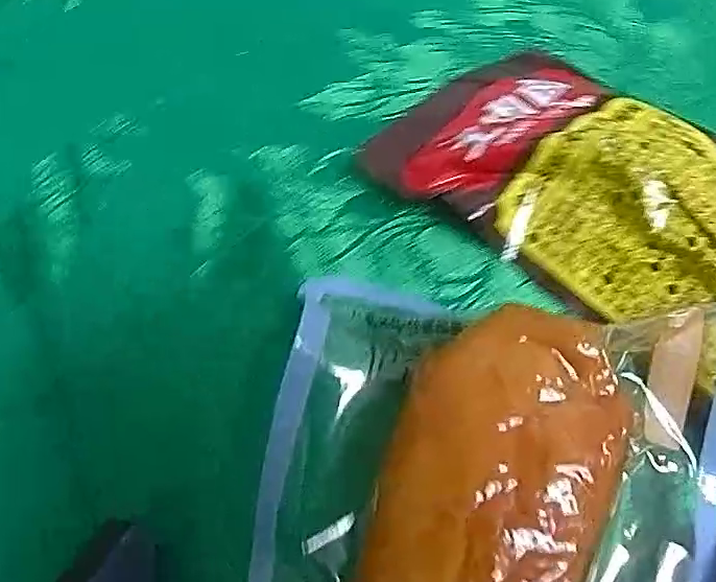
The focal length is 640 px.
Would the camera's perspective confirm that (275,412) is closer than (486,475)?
No

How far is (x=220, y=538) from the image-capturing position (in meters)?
0.111

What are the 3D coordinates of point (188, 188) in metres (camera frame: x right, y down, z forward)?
(-0.040, -0.024, 0.146)

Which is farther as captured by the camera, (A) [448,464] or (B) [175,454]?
(B) [175,454]

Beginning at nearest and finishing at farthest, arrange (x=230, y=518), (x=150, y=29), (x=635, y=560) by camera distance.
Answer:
(x=635, y=560)
(x=230, y=518)
(x=150, y=29)

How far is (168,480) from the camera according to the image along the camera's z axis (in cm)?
11.7

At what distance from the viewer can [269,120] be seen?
152mm

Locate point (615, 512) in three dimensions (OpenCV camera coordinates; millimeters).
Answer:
(41, 35, 92)

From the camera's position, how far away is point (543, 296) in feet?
0.412

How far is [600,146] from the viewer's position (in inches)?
4.92

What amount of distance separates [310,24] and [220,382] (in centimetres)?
10.1

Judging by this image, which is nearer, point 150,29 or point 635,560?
point 635,560

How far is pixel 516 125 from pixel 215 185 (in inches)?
2.69

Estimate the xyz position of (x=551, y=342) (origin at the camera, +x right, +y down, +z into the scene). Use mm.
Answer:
(32, 8, 105)

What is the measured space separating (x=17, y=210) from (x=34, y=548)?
0.275 ft

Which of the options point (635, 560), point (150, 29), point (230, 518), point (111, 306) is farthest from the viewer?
point (150, 29)

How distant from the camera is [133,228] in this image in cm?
14.2

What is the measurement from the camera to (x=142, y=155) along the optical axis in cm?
15.2

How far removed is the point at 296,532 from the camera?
0.361ft

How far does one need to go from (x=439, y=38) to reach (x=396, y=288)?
0.075 metres

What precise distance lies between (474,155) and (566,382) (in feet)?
0.181

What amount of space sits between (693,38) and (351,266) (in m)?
0.121

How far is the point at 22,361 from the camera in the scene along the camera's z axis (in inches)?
5.16
